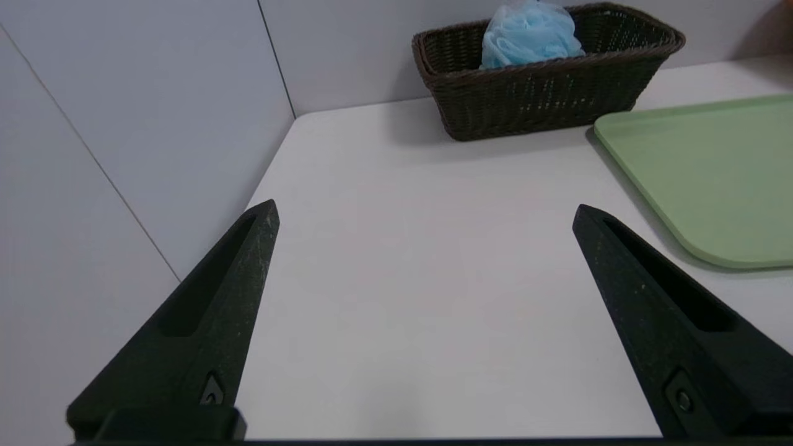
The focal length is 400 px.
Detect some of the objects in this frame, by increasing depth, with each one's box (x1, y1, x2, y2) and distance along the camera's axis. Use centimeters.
- green tray: [595, 95, 793, 269], 38.9 cm
- dark brown wicker basket: [412, 3, 685, 141], 52.4 cm

